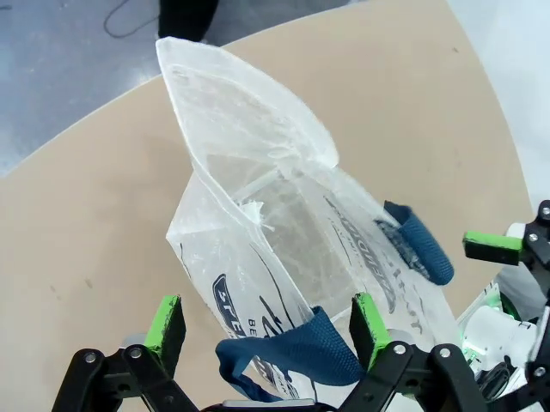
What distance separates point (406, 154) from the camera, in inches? It's roughly 18.1in from the lens.
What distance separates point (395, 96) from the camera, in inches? It's roughly 18.0in from the lens.
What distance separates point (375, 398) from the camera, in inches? It's roughly 2.8in from the lens.
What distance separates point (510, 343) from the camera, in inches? It's roughly 21.3in from the lens.
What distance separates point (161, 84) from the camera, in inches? It's roughly 14.5in from the lens.
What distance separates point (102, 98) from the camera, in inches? It's roughly 45.6in from the lens.
